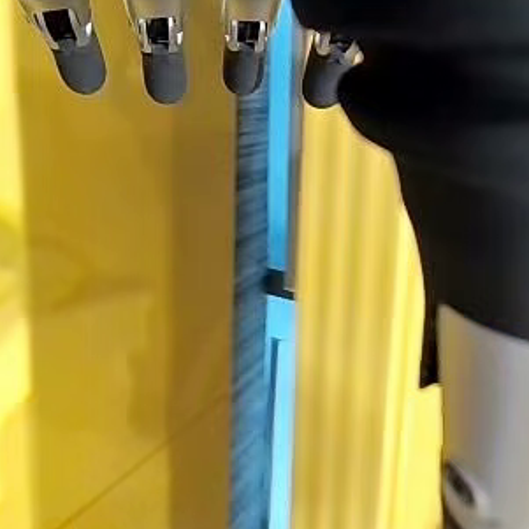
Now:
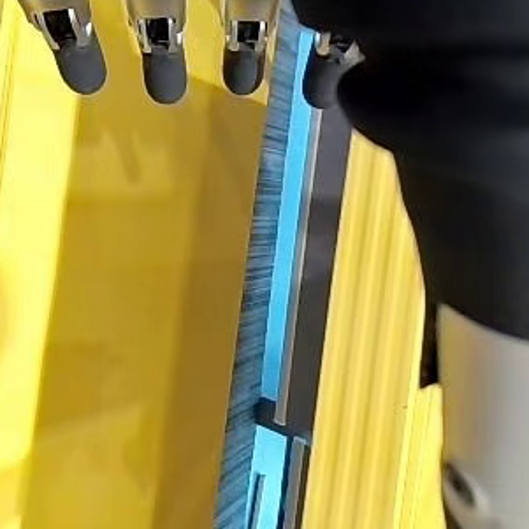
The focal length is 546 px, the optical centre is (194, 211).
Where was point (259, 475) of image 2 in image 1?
[275, 340]
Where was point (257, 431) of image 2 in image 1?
[268, 301]
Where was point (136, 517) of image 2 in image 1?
[151, 390]
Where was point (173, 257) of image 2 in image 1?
[152, 131]
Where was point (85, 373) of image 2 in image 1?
[74, 258]
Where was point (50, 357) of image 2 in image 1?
[31, 245]
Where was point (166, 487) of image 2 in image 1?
[178, 360]
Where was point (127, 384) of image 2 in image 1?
[122, 265]
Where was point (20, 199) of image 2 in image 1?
out of view
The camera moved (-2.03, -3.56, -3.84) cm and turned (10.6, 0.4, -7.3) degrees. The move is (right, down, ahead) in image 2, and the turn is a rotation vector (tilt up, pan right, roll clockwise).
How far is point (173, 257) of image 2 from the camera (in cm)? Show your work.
Match in image 1: (152, 131)
Lens distortion: small
Without the rotation = (152, 131) rotated by (-10.6, -0.4, 7.3) degrees = (153, 227)
Disparity in y = 227 - 257 = -30 px
Pixels from centre = 227 - 211 = 16 px
Depth = (focal length × move down - pixels from centre × move ahead) / disparity = (546 × (-3.56) - 16 × (-3.84)) / (-30) = (-1943.76 - (-61.44)) / (-30) = -1882.32 / (-30) = 62.7 cm
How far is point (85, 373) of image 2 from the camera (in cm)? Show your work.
Match in image 1: (74, 258)
Lens distortion: small
Without the rotation = (74, 258) rotated by (-10.6, -0.4, 7.3) degrees = (54, 346)
Disparity in x = 54 - 85 = -31 px
Pixels from centre = 54 - 194 = -140 px
Depth = (focal length × move right - pixels from centre × move ahead) / disparity = (546 × (-2.03) - (-140) × (-3.84)) / (-31) = (-1108.38 - 537.6) / (-31) = -1645.98 / (-31) = 53.1 cm
